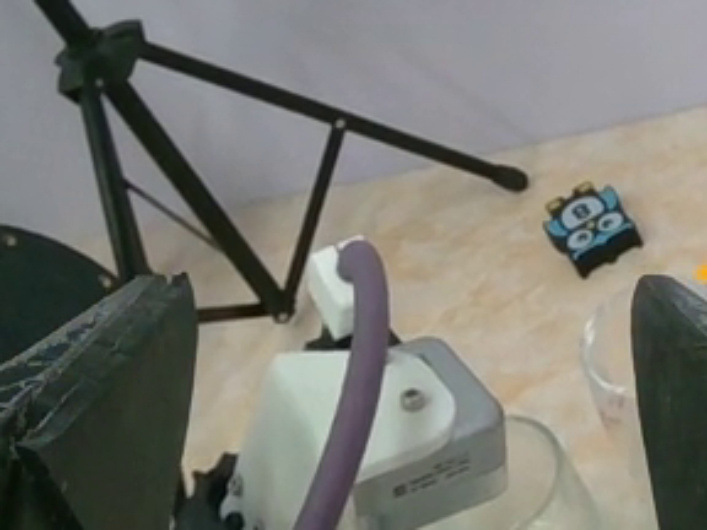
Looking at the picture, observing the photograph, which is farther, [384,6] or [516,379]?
[384,6]

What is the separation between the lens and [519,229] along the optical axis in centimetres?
77.2

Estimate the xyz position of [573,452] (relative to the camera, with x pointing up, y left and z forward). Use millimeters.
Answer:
(-106, -125, 609)

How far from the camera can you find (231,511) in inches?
11.43

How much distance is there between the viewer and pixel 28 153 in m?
1.023

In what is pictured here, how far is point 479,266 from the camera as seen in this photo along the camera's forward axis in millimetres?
771

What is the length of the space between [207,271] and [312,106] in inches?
10.06

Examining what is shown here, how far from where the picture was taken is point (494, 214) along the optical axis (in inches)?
31.39

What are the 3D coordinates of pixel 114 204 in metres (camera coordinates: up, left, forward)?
(0.038, 0.146, 0.664)

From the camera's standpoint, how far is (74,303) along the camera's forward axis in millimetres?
218

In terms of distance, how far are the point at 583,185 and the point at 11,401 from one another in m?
0.674

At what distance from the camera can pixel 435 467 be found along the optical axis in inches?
9.86

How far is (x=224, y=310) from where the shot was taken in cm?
85.5

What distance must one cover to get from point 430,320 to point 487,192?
0.129 m

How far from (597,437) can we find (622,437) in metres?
0.025

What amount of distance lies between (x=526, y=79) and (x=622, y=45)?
81mm

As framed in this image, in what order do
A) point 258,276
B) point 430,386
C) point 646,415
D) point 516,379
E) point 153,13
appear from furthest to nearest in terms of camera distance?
point 153,13
point 258,276
point 516,379
point 430,386
point 646,415

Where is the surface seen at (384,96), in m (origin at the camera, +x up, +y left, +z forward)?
(0.136, -0.026, 0.850)

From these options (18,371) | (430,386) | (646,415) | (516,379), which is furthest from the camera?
(516,379)

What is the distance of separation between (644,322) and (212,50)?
0.769m

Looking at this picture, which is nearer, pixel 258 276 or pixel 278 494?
pixel 278 494

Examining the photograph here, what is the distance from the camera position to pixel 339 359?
260mm
